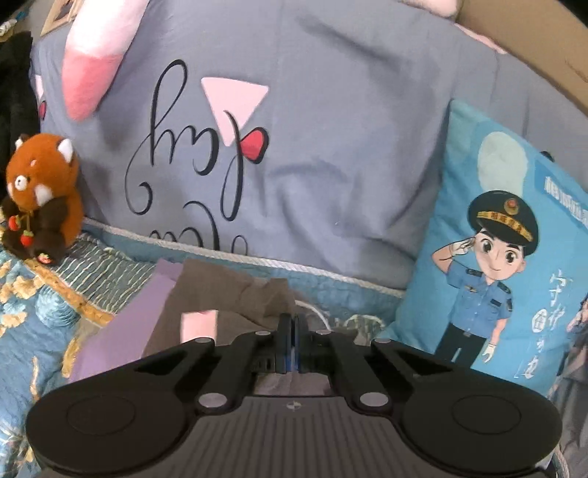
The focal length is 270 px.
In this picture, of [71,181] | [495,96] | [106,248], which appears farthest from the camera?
[106,248]

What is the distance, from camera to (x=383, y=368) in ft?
0.251

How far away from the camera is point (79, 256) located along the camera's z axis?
15.07 inches

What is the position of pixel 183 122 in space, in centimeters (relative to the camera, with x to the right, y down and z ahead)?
(-16.6, -20.1, 35.5)

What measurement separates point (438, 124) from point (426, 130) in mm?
19

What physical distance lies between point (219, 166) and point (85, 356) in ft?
1.017

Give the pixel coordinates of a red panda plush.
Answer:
(40, 195)

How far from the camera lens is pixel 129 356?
23.0cm

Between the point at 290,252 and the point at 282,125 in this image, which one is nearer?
the point at 282,125

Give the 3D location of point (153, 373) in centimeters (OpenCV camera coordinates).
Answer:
(-4.3, 3.6, 7.1)

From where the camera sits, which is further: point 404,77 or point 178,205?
point 178,205

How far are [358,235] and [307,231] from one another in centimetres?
7.2

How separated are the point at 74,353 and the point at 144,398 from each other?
1.233ft

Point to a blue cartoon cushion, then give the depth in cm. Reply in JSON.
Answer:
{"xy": [496, 257], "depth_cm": 25.4}

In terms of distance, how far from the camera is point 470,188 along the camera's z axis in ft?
0.881

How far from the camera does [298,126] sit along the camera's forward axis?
1.090 ft

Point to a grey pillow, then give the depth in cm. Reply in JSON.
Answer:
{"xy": [312, 147], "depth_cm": 34.0}

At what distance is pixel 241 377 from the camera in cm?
6.8

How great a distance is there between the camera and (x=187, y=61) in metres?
0.311

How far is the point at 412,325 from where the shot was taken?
1.040ft
